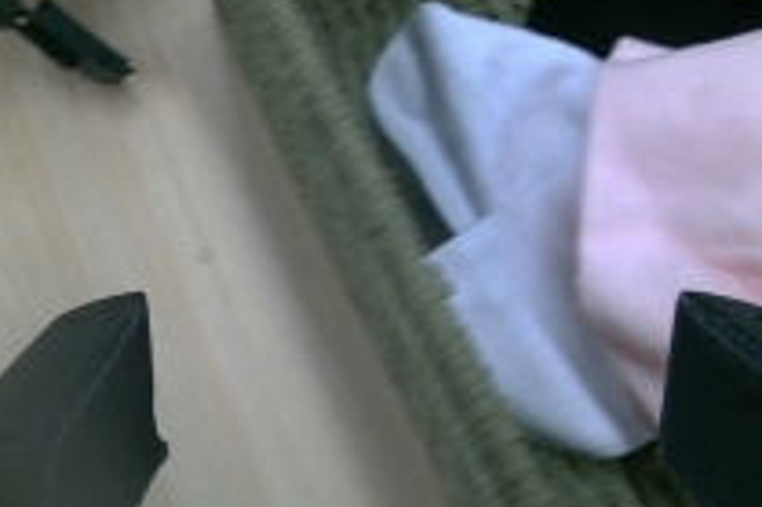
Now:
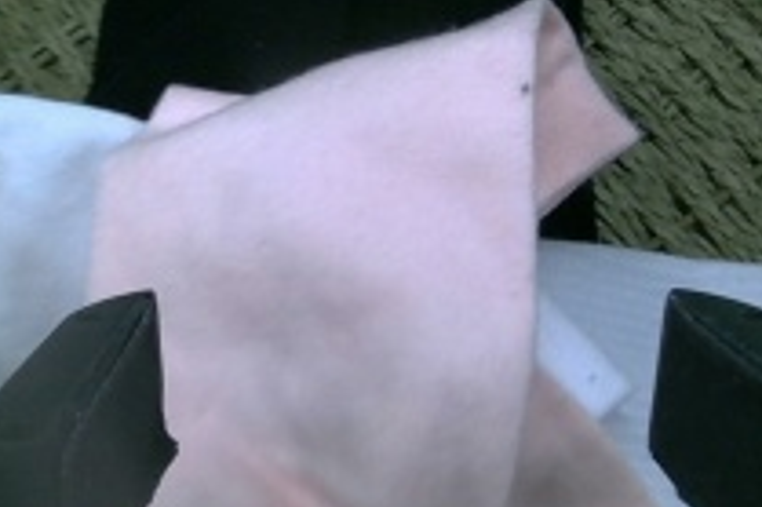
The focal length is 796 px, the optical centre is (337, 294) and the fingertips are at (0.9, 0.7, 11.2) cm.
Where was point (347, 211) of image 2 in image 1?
out of view
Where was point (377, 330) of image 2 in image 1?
out of view
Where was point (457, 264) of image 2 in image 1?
out of view
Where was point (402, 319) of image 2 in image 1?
out of view
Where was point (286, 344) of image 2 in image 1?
[733, 186]
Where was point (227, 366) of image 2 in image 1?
[684, 198]
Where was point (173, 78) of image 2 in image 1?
[624, 32]
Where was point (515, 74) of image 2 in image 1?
out of view
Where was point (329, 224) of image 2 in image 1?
out of view
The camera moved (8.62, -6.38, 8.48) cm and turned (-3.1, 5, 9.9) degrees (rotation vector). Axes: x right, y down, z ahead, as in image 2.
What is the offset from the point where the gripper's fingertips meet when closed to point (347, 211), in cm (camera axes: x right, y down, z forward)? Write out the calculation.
Match in image 1: out of view, so can't triangulate
Depth ≈ 12.9 cm
Right of the camera = (x - centre x) * depth / focal length = (347 - 337) * 12.9 / 796 = 0.2 cm
Down from the camera = (y - centre y) * depth / focal length = (211 - 294) * 12.9 / 796 = -1.3 cm
Offset = (right, down, depth) - fingertips = (0.2, -1.3, 12.9) - (0.9, 0.7, 11.2) = (-0.7, -2.0, 1.7) cm
Between the fingers? no
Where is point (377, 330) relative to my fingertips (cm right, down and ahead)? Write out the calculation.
Match in image 1: out of view, so can't triangulate
Depth ≈ 12.7 cm
Right of the camera = (x - centre x) * depth / focal length = (377 - 337) * 12.7 / 796 = 0.6 cm
Down from the camera = (y - centre y) * depth / focal length = (330 - 294) * 12.7 / 796 = 0.6 cm
Offset = (right, down, depth) - fingertips = (0.6, 0.6, 12.7) - (0.9, 0.7, 11.2) = (-0.3, -0.1, 1.5) cm
Between the fingers? maybe
